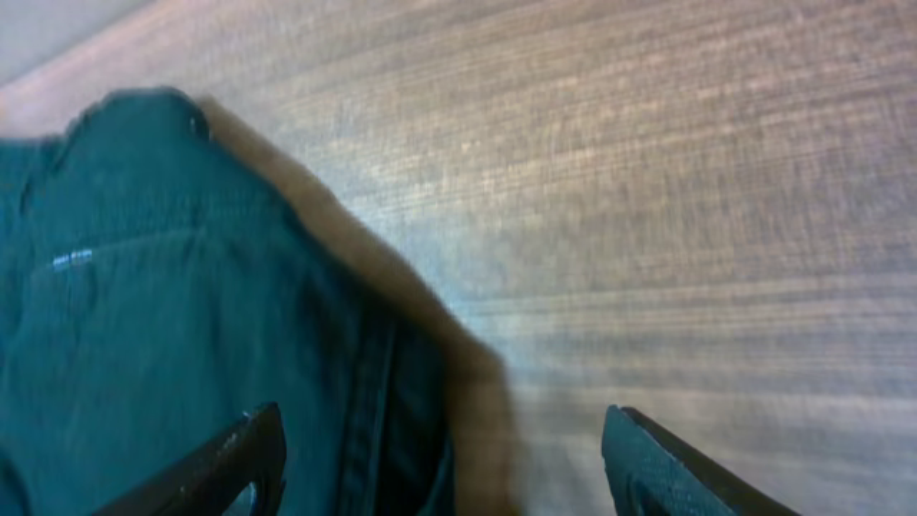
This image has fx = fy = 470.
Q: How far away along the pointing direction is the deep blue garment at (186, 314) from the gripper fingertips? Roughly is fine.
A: 0.06 metres
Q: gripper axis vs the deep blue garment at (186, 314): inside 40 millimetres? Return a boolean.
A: False
